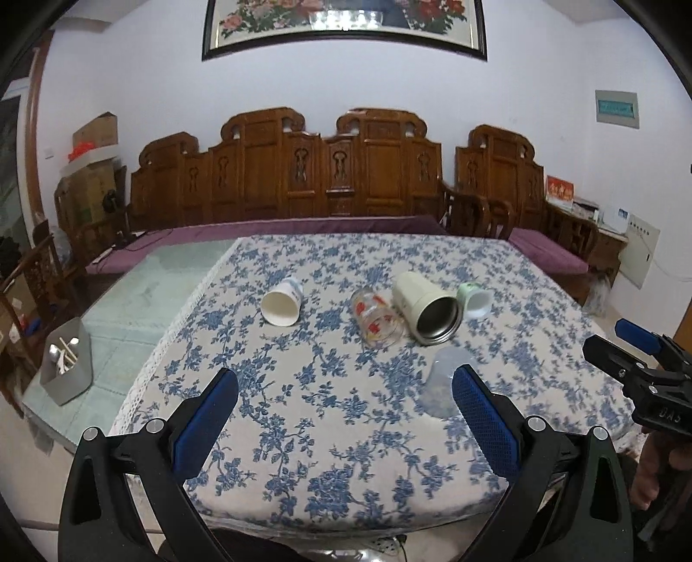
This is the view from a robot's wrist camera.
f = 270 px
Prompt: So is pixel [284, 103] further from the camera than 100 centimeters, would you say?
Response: Yes.

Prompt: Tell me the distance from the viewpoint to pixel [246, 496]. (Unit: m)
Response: 0.210 meters.

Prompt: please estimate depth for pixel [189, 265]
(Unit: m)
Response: 0.695 meters.

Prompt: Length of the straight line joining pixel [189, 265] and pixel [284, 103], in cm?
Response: 116.3 centimeters.

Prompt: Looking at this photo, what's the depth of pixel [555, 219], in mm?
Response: 1273 millimeters.

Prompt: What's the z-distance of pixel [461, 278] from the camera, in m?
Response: 0.623 meters.

